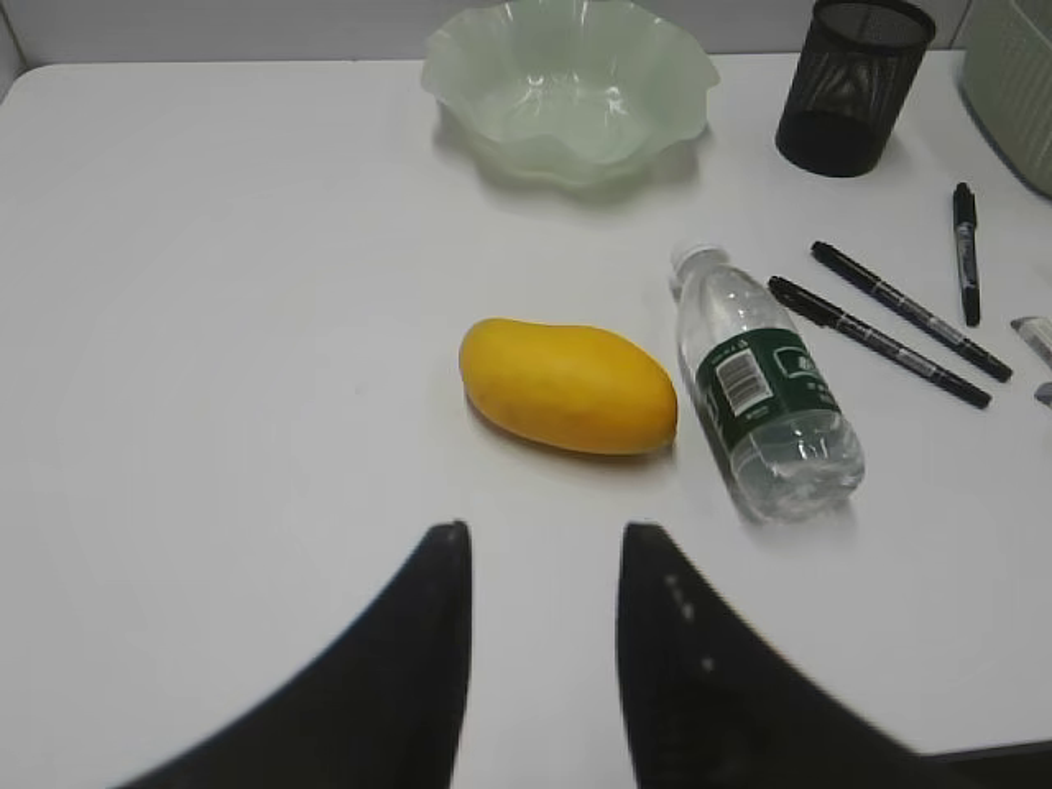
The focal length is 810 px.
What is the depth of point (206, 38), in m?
0.65
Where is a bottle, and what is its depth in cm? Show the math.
Location: (761, 393)
Opposite edges: (697, 407), (806, 350)
Size in the image = √((806 - 697)² + (407 - 350)²) = 123 px
True size ≈ 6.2 cm
Depth = focal length · true size / size in the image = 810 · 6.2 / 123 = 40.8 cm
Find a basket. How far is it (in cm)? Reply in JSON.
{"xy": [1010, 32], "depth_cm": 60.5}
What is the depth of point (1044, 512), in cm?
41.3
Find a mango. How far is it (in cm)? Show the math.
Location: (567, 387)
Opposite edges: (462, 378), (676, 397)
Size in the image = √((676 - 462)² + (397 - 378)²) = 215 px
True size ≈ 11.0 cm
Depth = focal length · true size / size in the image = 810 · 11.0 / 215 = 41.4 cm
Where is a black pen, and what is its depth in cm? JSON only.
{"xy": [867, 332], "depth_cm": 48.1}
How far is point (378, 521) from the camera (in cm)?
39.2
